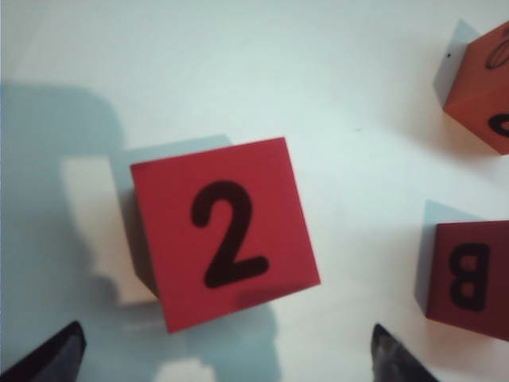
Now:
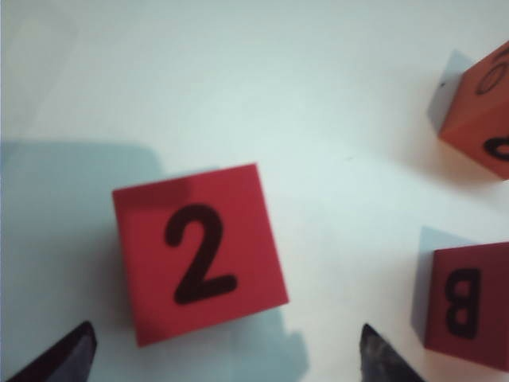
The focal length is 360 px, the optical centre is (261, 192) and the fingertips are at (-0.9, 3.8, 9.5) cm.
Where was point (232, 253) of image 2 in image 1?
[262, 233]
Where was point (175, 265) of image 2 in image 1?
[203, 247]
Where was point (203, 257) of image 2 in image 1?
[233, 238]
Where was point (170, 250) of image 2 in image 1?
[197, 231]
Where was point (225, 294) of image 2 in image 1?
[257, 276]
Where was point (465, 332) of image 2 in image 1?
[471, 305]
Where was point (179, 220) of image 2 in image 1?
[205, 199]
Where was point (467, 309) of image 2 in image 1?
[473, 283]
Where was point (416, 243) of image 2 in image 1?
[420, 217]
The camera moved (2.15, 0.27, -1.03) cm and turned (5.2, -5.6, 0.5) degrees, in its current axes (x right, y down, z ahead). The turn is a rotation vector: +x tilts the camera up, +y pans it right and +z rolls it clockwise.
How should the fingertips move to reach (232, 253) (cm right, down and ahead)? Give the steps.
Same point in image 1: (262, 233)
Lens distortion: small
Corrected for the turn = (262, 233) rotated by (-5.2, 5.6, -0.5) degrees = (298, 267)
Parallax in x = 298 − 232 = 66 px
Pixels from centre = 298 − 261 = 37 px
Depth = (focal length × move right − pixels from centre × move ahead) / parallax = (360 × 2.15 − 37 × (-1.03)) / 66 = (774 − (-38.11)) / 66 = 812.11 / 66 = 12.3 cm
Right of the camera = (x − centre x) × depth / focal length = (232 − 261) × 12.3 / 360 = -1.0 cm
Down from the camera = (y − centre y) × depth / focal length = (253 − 192) × 12.3 / 360 = 2.1 cm
From the fingertips = (right, down, depth) − fingertips = (-1.0, 2.1, 12.3) − (-0.9, 3.8, 9.5) = (-0.1, -1.7, 2.8) cm
Would the fingertips close on that exact spot? no
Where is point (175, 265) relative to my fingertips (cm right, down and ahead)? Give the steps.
Same point in image 1: (203, 247)
Lens distortion: small
Corrected for the turn = (203, 247) rotated by (-5.2, 5.6, -0.5) degrees = (239, 281)
Parallax in x = 239 − 175 = 64 px
Pixels from centre = 239 − 261 = -22 px
Depth = (focal length × move right − pixels from centre × move ahead) / parallax = (360 × 2.15 − (-22) × (-1.03)) / 64 = (774 − 22.66) / 64 = 751.34 / 64 = 11.7 cm
Right of the camera = (x − centre x) × depth / focal length = (175 − 261) × 11.7 / 360 = -2.8 cm
Down from the camera = (y − centre y) × depth / focal length = (265 − 192) × 11.7 / 360 = 2.4 cm
From the fingertips = (right, down, depth) − fingertips = (-2.8, 2.4, 11.7) − (-0.9, 3.8, 9.5) = (-1.9, -1.4, 2.2) cm
Would the fingertips close on that exact spot? no
